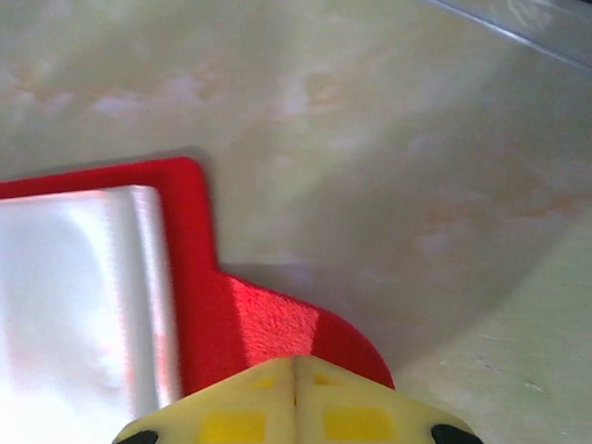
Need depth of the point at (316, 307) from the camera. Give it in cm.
10.4 centimetres
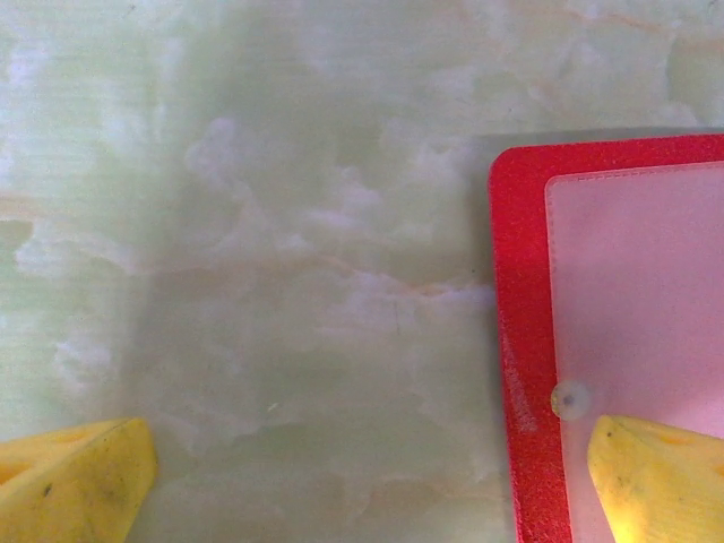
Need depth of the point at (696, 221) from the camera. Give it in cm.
9.9 centimetres
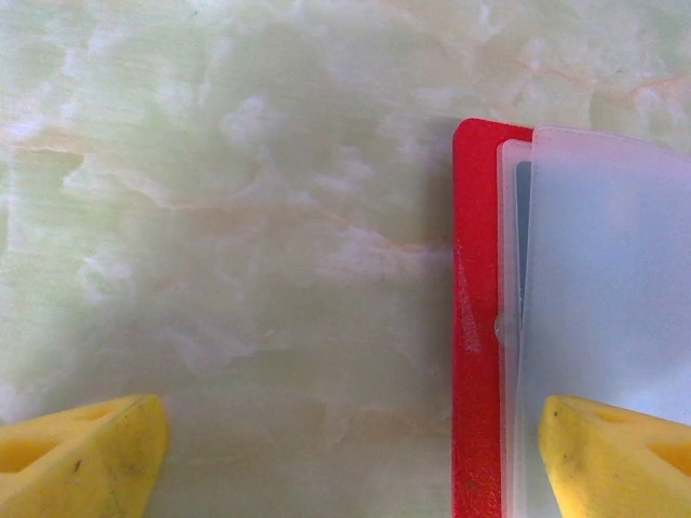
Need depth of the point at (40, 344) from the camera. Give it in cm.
9.5 centimetres
